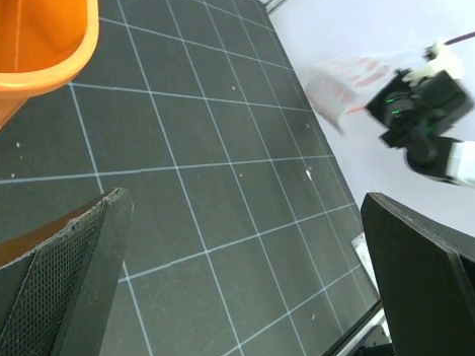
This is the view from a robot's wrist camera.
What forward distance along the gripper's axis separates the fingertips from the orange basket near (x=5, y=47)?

0.212 m ahead.

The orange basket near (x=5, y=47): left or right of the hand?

Hmm, left.

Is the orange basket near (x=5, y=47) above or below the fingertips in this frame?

In the frame, the orange basket near (x=5, y=47) is above the fingertips.

